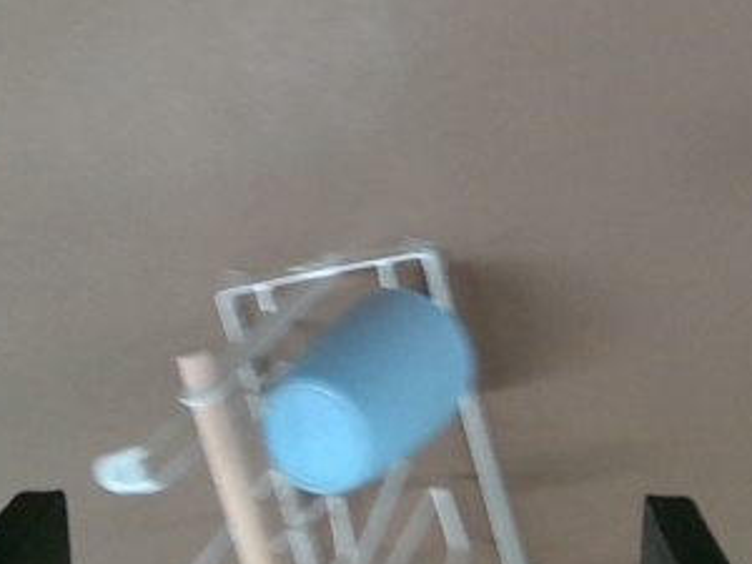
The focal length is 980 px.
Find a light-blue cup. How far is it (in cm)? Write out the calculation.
Position in the image: (367, 392)
Opposite edges: (315, 337), (417, 451)
Apparent span = sqrt((417 - 315)^2 + (451 - 337)^2) = 153 px
Actual span ≈ 6.9 cm
Depth = focal length * actual span / apparent span = 980 * 6.9 / 153 = 44.2 cm
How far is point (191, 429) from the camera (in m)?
0.614
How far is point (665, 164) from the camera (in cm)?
51.1
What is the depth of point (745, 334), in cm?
52.0
